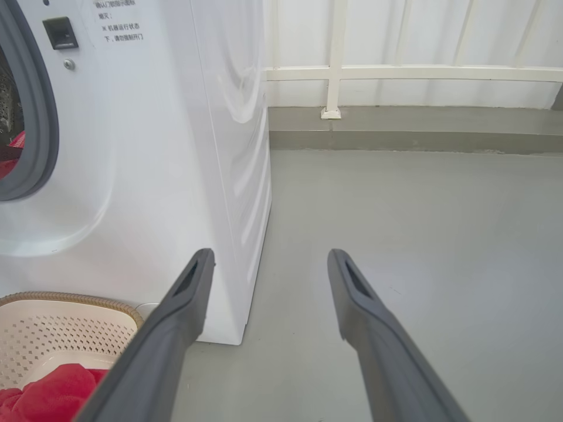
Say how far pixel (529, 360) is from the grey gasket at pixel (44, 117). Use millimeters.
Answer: 738 mm
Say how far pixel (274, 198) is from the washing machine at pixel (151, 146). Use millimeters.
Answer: 604 mm
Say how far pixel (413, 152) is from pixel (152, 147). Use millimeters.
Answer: 1005 mm
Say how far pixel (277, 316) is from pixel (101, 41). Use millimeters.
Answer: 479 mm
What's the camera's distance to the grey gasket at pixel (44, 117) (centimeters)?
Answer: 26 cm
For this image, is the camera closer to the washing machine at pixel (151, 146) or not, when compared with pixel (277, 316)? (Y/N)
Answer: Y
